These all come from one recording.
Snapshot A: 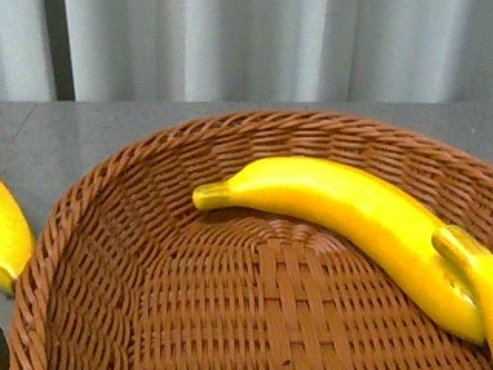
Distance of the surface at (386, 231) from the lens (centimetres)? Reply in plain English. In this image, the depth of the surface at (386, 231) is roughly 34.8 cm.
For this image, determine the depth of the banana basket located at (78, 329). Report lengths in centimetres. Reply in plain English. The banana basket located at (78, 329) has a depth from the camera of 27.2 cm.
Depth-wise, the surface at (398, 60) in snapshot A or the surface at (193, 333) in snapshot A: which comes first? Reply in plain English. Of the surface at (398, 60) in snapshot A and the surface at (193, 333) in snapshot A, the camera is closer to the surface at (193, 333) in snapshot A.
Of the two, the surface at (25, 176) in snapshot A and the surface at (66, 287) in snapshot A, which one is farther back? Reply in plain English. Depth comparison of the surface at (25, 176) in snapshot A and the surface at (66, 287) in snapshot A: the farther is the surface at (25, 176) in snapshot A.
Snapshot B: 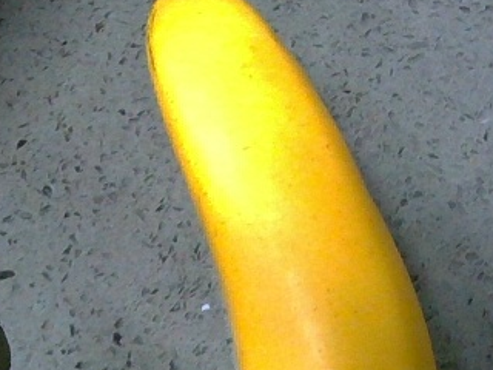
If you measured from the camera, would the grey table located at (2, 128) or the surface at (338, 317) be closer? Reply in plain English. From the camera's viewpoint, the closer of the grey table located at (2, 128) and the surface at (338, 317) is the surface at (338, 317).
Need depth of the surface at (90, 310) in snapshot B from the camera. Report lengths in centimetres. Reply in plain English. Seen from the camera, the surface at (90, 310) in snapshot B lies at a depth of 15.4 cm.
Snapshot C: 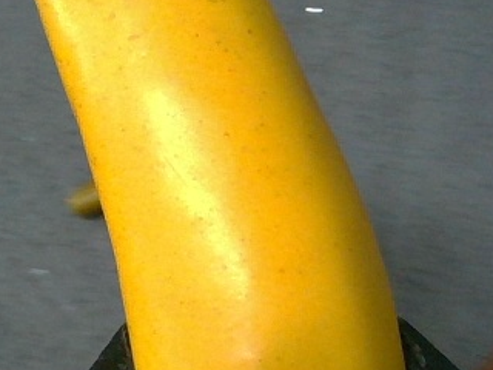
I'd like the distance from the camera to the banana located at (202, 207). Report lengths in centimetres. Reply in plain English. From where the picture was taken, the banana located at (202, 207) is about 7.6 cm away.
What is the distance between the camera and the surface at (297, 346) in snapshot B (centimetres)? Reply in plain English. The distance between the lens and the surface at (297, 346) in snapshot B is 11.3 cm.
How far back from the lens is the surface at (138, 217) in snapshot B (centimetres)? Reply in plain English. In camera coordinates, the surface at (138, 217) in snapshot B has a depth of 16.3 cm.
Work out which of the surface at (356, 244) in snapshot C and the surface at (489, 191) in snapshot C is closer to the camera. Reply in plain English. Of the surface at (356, 244) in snapshot C and the surface at (489, 191) in snapshot C, the lower depth value goes to the surface at (356, 244) in snapshot C.
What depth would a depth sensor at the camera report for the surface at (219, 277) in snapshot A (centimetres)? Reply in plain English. The camera is separated from the surface at (219, 277) in snapshot A by 35.5 cm.
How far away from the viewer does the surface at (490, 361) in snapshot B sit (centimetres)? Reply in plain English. Measured from the camera, the surface at (490, 361) in snapshot B is 15.2 cm away.
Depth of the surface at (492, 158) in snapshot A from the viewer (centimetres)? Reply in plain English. The distance between the lens and the surface at (492, 158) in snapshot A is 54.6 cm.
